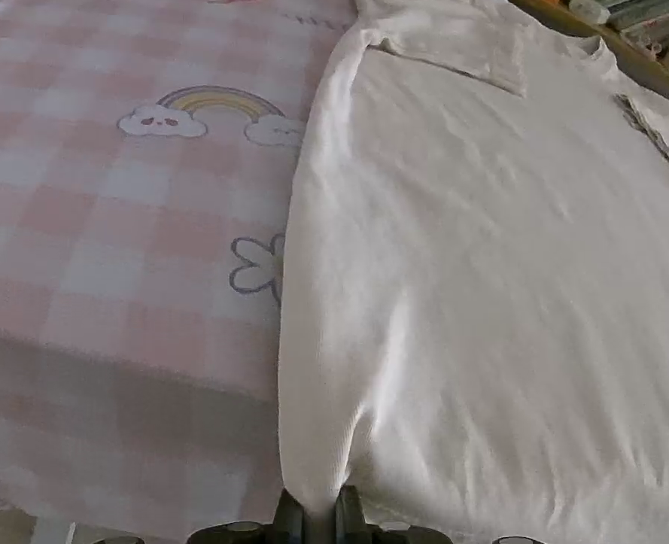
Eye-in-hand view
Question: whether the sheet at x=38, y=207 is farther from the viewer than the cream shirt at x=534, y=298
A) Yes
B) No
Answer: B) No

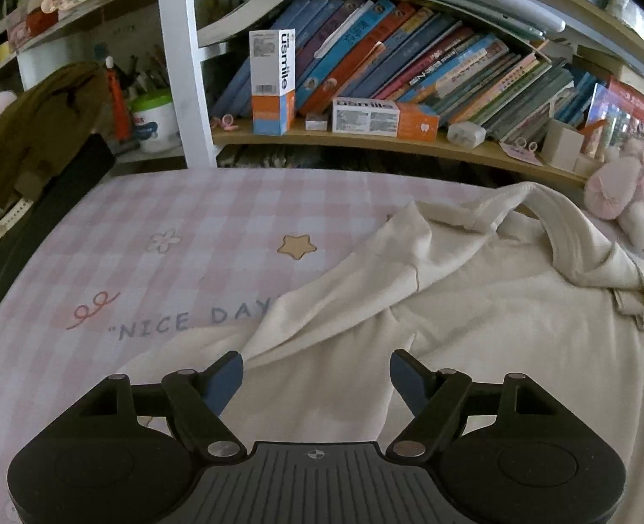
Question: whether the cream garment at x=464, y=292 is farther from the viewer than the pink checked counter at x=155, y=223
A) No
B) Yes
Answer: A) No

